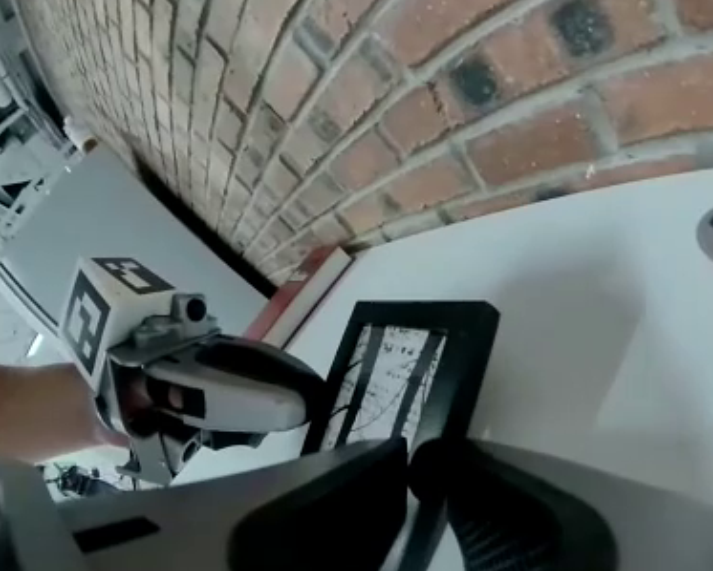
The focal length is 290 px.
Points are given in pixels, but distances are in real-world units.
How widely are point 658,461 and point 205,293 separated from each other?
1086 millimetres

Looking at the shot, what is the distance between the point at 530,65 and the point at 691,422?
0.22 metres

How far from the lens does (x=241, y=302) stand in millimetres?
1014

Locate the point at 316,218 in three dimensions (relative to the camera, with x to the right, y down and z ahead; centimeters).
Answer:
(-7.0, -11.3, 50.2)

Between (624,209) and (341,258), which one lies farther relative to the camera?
(341,258)

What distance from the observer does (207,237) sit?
107.3 centimetres

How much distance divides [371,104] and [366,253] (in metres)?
0.23

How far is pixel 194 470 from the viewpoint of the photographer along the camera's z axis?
40.9cm

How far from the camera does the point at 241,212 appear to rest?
71.5cm

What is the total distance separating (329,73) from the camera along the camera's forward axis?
251mm

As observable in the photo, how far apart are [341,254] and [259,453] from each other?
0.30 m

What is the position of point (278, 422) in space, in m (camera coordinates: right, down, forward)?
(-0.049, 0.079, 0.164)

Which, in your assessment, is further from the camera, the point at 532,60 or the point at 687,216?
the point at 532,60

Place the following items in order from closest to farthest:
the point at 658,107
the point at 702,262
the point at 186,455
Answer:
the point at 702,262
the point at 658,107
the point at 186,455

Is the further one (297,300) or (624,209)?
(297,300)

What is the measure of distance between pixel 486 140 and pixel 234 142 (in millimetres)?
420

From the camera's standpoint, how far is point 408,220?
1.164 ft

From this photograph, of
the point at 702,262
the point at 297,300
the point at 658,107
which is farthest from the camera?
the point at 297,300

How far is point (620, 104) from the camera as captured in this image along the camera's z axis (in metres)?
0.12

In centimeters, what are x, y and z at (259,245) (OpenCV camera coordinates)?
(-28.2, -11.5, 85.0)

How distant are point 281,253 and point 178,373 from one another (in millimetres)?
630

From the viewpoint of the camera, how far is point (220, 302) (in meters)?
0.98

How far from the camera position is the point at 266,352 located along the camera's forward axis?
0.711 ft
